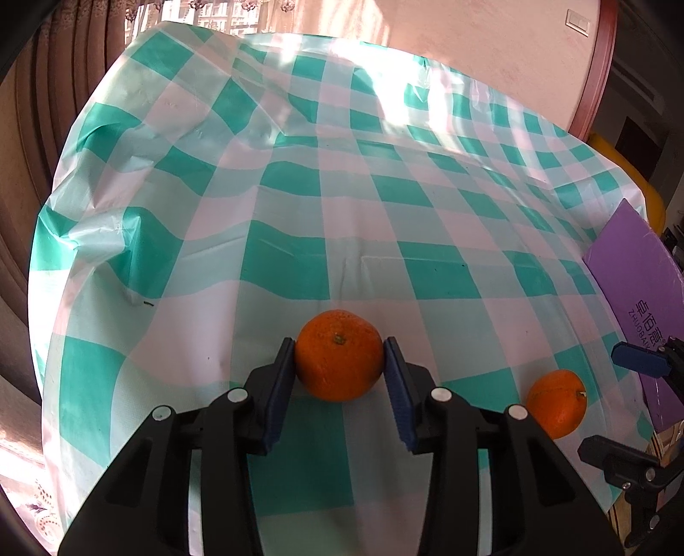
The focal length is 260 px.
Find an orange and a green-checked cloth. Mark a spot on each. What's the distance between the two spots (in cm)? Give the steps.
Orange: at (338, 348), depth ≈ 10.2 cm
Green-checked cloth: at (240, 188), depth ≈ 22.0 cm
Offset in the image plane ≈ 14.5 cm
Depth offset = 22.0 − 10.2 = 11.8 cm
Distance = √(offset in the image plane² + depth offset²) = √(14.5² + 11.8²) = 18.7 cm
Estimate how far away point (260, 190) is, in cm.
20.4
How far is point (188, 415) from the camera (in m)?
0.070
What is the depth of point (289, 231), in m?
0.187
